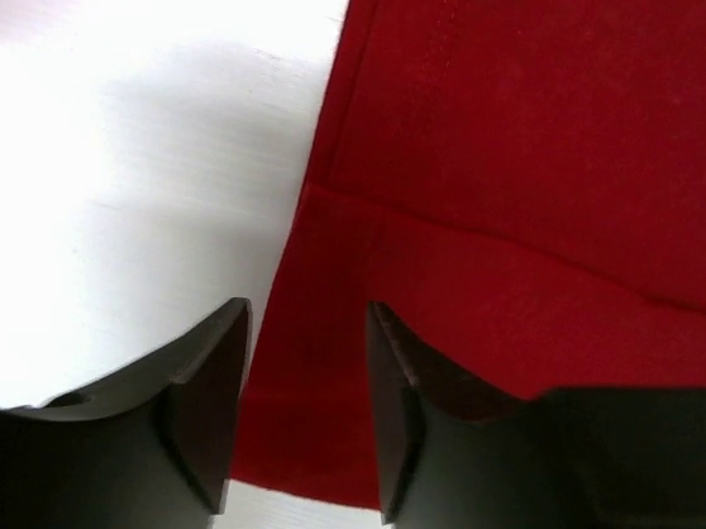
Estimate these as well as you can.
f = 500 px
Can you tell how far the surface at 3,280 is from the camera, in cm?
17.7
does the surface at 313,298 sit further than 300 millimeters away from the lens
nope
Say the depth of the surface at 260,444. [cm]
20.0
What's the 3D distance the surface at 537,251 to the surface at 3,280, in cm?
19.2
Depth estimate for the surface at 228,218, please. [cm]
16.4
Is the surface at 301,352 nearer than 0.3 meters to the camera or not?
yep
